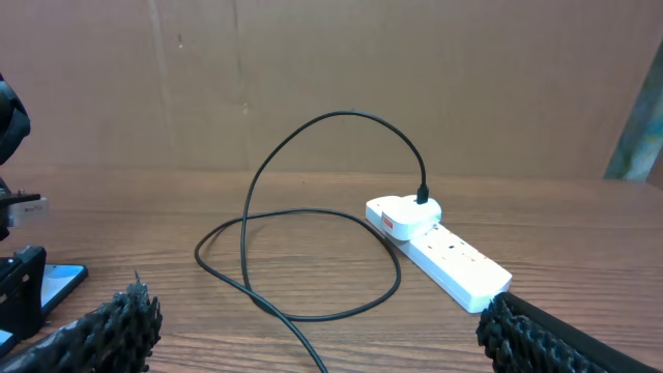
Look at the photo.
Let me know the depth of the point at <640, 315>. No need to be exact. 13 in
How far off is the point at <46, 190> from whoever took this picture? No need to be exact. 22 in
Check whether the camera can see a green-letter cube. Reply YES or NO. NO
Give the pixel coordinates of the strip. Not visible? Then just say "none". <445, 249>
